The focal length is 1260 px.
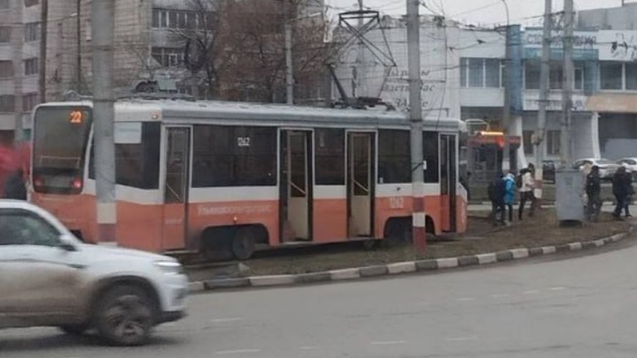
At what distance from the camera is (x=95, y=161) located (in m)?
19.7

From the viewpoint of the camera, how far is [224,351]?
13.0m

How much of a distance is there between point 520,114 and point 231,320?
58493mm

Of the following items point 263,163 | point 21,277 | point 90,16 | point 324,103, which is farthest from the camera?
point 324,103

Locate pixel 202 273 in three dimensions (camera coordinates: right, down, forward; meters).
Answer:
(-2.01, 1.63, 21.72)

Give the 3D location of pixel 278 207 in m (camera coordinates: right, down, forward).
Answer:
(-0.79, 0.56, 24.53)

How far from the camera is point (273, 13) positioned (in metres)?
47.7

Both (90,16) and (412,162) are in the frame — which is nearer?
(90,16)

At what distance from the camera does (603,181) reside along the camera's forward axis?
62169 millimetres

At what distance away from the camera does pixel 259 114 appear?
2426 cm

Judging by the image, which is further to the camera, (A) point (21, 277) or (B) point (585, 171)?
(B) point (585, 171)

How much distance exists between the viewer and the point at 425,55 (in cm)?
6064

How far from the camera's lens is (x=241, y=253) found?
78.4 feet

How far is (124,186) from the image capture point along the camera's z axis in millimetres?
21830

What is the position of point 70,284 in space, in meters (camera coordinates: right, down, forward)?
(-2.59, 1.10, 13.07)

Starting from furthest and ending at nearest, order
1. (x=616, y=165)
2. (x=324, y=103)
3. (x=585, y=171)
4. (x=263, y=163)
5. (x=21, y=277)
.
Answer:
(x=616, y=165), (x=585, y=171), (x=324, y=103), (x=263, y=163), (x=21, y=277)

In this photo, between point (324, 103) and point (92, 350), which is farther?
point (324, 103)

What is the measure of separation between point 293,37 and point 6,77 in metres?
23.1

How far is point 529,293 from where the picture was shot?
1946 cm

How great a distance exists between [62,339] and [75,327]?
488 mm

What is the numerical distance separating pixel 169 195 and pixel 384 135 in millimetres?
6473

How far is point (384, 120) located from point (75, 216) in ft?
26.1

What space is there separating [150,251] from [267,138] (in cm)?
384
